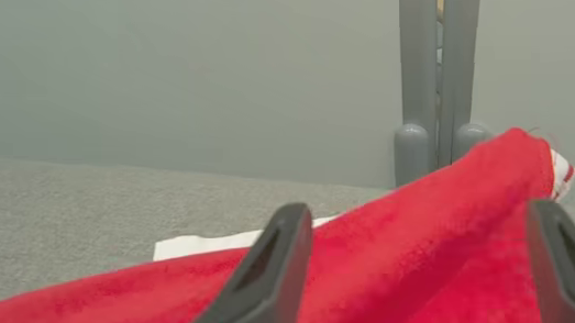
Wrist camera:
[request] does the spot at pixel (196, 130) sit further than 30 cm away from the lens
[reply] yes
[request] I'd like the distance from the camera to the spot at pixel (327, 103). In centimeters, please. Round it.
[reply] 59 cm or so.
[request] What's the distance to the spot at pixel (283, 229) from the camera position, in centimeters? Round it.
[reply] Roughly 10 cm.
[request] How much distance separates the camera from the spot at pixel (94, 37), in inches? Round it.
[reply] I'd estimate 25 in.
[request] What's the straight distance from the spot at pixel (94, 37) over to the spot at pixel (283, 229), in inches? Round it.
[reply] Best guess: 23 in.
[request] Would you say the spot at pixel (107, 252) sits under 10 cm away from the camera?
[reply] no
